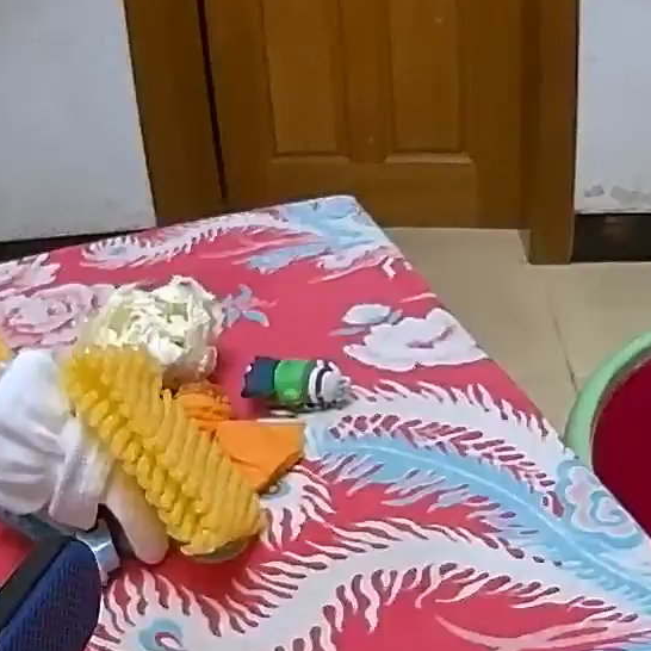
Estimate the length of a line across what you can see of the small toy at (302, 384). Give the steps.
Real size: about 4.7 cm
Edge pixels: (245, 381), (350, 387)
Size in the image = sqrt((350 - 245)^2 + (387 - 381)^2) = 105 px
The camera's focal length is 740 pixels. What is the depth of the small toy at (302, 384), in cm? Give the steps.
Distance = focal length * real size / size in the image = 740 * 4.7 / 105 = 33.1 cm
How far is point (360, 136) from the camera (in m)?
1.836
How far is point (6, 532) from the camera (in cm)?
26.4
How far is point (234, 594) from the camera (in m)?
0.240
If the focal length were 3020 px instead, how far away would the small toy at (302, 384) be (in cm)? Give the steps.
Distance = focal length * real size / size in the image = 3020 * 4.7 / 105 = 135.2 cm
